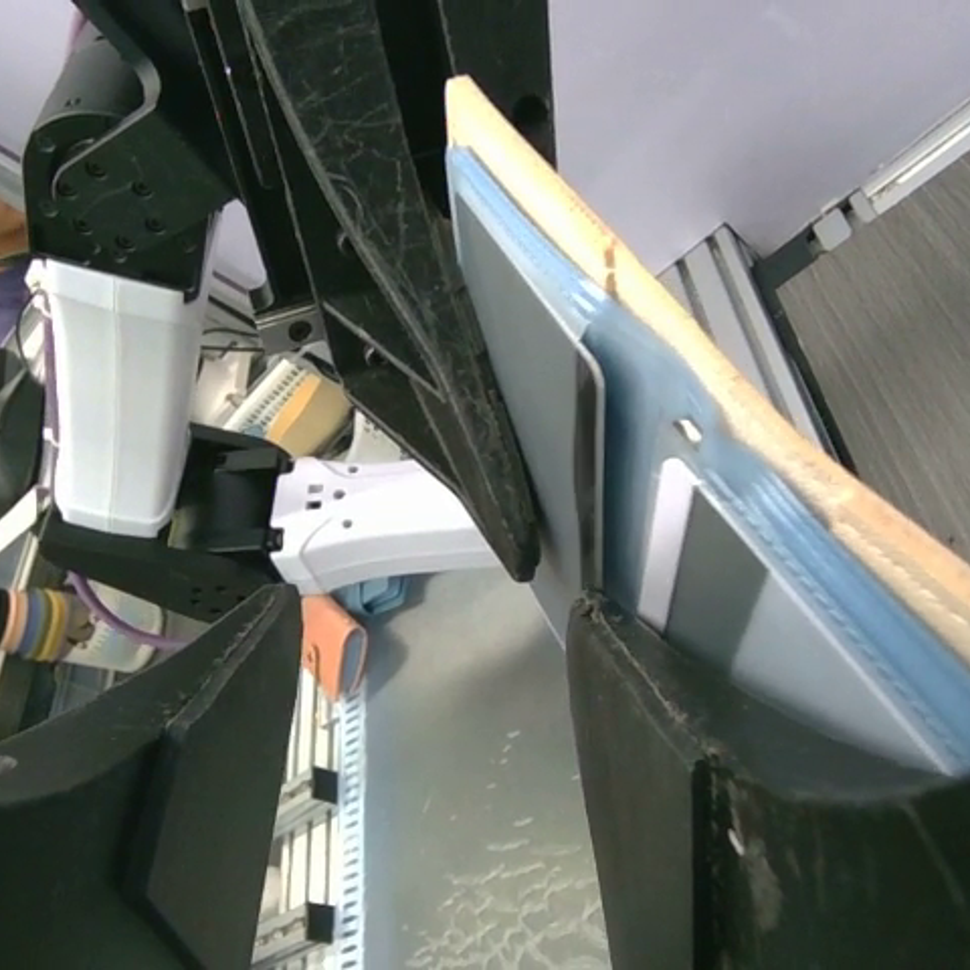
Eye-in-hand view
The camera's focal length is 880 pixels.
Operator: Align with the grey card at (520,384): left or right?
Robot: The side of the gripper that the grey card at (520,384) is on is the right.
Operator: What advance is still needed to bring the fingertips level with the grey card at (520,384) (m)?
Robot: Only counting the approach direction, the grey card at (520,384) is forward of the fingertip plane by 0.024 m.
